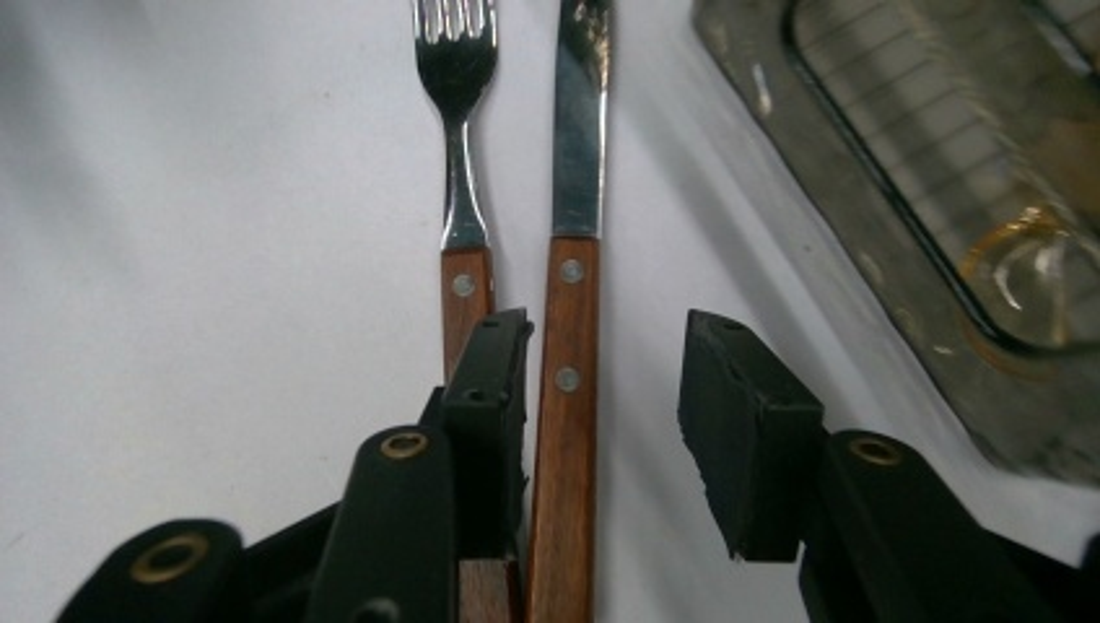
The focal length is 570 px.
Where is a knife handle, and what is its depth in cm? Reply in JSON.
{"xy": [564, 512], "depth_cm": 13.1}
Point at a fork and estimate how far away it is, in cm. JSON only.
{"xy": [455, 58], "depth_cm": 16.3}
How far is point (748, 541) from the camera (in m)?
0.072
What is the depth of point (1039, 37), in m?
0.151
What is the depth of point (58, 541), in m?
0.150
